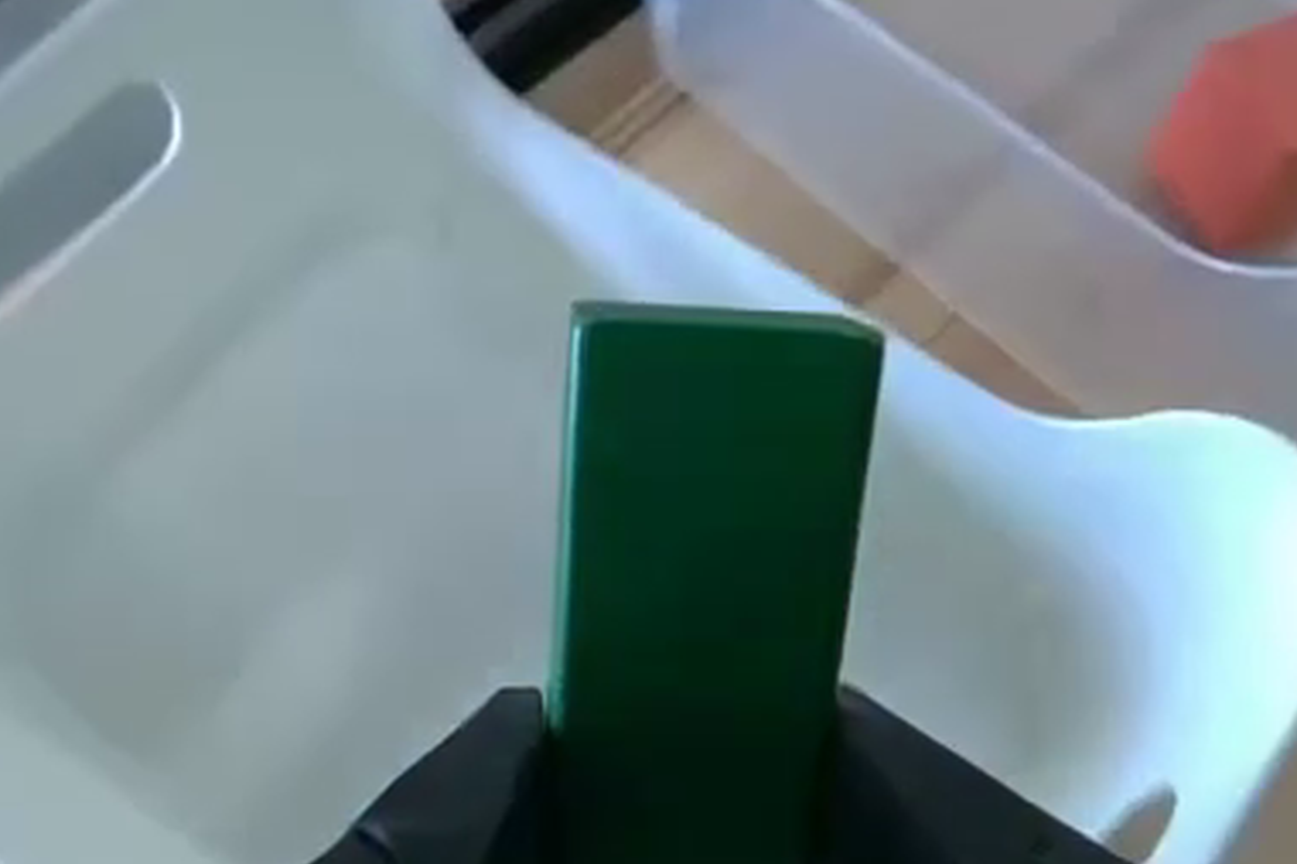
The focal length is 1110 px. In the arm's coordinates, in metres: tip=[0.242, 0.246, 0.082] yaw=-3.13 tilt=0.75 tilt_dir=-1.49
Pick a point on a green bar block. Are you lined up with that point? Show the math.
Green bar block: at (718, 616)
Going straight down, the gripper lands at: (680, 745)
Error right in the image ≈ 0.003 m
Error up in the image ≈ 0.005 m
Image right, in the arm's axes = (cos(yaw), sin(yaw)) = (cos(-3.13), sin(-3.13)) = (-1.000, -0.012)
Image up, in the arm's axes = (-sin(yaw), cos(yaw)) = (0.012, -1.000)
Move = error right * image right + error up * image up = 0.003 * (-1.000, -0.012) + 0.005 * (0.012, -1.000) = (-0.003, -0.005) m
Goal = tip + move = (0.242, 0.246) + (-0.003, -0.005) = (0.239, 0.241) m
Distance to move = sqrt((-0.003)^2 + (-0.005)^2) = 0.006 m
Lined up (within 0.02 m)? 0.006 < 0.02, so yes
